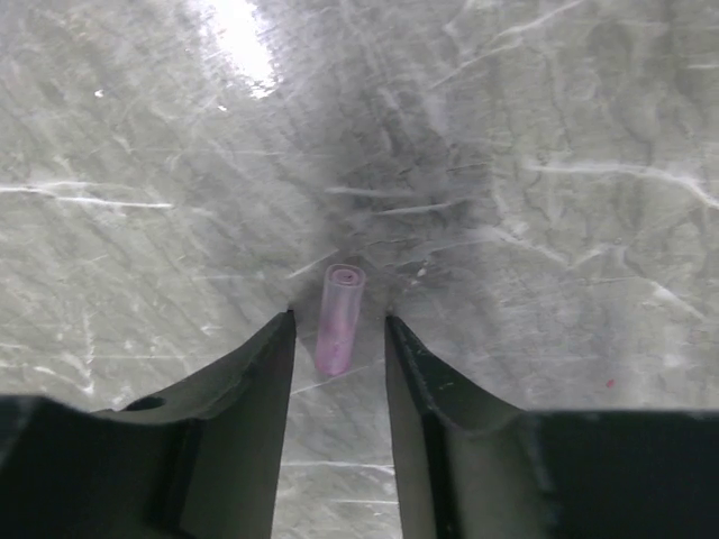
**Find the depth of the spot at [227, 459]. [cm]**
7.7 cm

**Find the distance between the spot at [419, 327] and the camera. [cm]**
15.2 cm

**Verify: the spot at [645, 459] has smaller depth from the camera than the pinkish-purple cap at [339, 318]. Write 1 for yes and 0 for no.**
1

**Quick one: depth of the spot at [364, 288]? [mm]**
144 mm

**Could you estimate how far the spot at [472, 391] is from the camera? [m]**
0.085 m

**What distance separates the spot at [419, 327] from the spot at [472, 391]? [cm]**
6.7 cm

